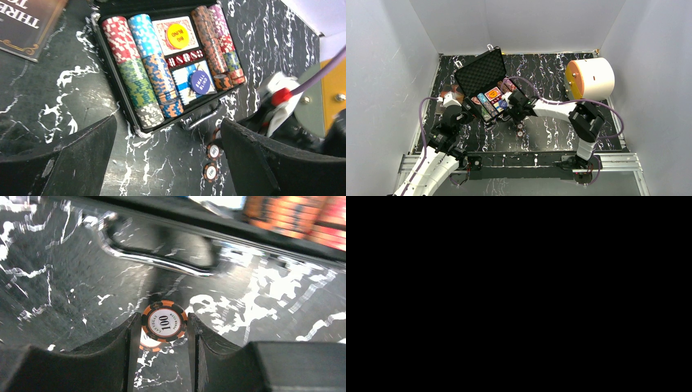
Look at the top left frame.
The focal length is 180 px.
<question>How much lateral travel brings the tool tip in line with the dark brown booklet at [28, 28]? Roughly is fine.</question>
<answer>Left 19 cm</answer>
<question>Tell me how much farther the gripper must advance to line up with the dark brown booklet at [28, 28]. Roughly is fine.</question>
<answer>15 cm</answer>
